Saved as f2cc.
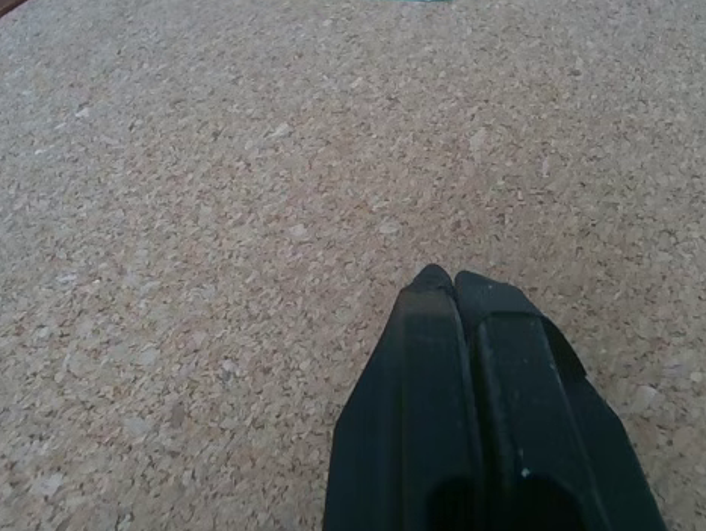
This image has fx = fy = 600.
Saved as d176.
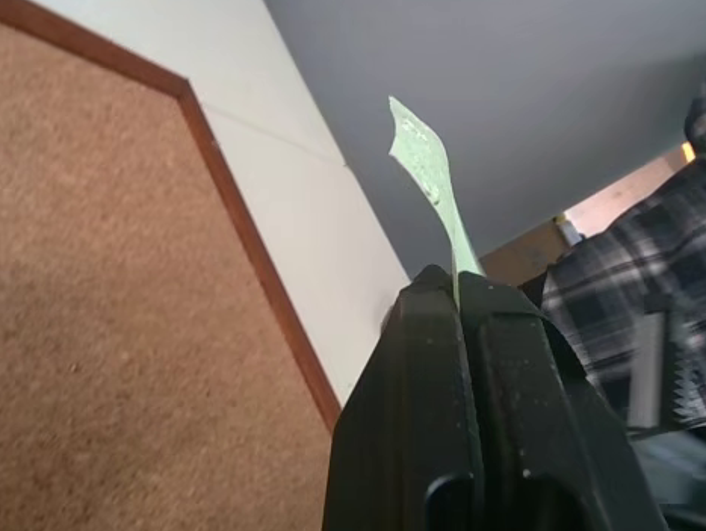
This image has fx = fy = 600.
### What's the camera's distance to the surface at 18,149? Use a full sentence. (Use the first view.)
In camera coordinates, the surface at 18,149 has a depth of 16.4 cm.

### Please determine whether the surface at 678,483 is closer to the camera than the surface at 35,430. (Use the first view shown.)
yes

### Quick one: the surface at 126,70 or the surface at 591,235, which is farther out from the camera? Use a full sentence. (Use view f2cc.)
Checking the surface at 591,235 against the surface at 126,70, the farther from the camera turns out to be the surface at 126,70.

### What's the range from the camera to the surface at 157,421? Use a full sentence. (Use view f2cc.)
The estimated depth of the surface at 157,421 from the camera is 10.4 cm.

